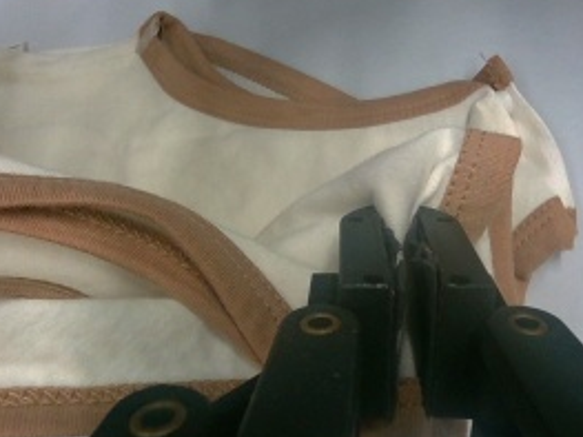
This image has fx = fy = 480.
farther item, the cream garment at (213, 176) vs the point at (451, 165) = The cream garment at (213, 176)
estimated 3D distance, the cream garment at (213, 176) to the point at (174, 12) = 8 cm
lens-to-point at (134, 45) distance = 22 cm
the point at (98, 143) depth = 21 cm
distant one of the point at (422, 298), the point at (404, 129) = The point at (404, 129)
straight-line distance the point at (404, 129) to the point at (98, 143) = 12 cm
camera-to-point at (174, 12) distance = 22 cm
